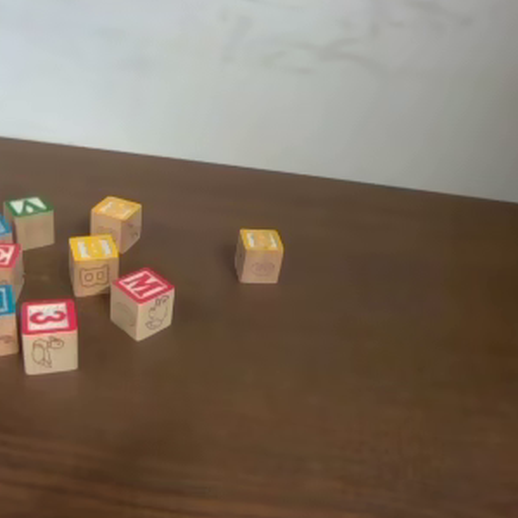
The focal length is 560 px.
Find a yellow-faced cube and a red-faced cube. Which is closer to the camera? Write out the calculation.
Yellow-faced cube: at (259, 256), depth ≈ 42.2 cm
Red-faced cube: at (47, 316), depth ≈ 32.5 cm
Compare the depths: 32.5 < 42.2
Answer: red-faced cube
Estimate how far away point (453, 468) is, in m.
0.305
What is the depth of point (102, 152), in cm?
61.4
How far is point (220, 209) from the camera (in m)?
0.532
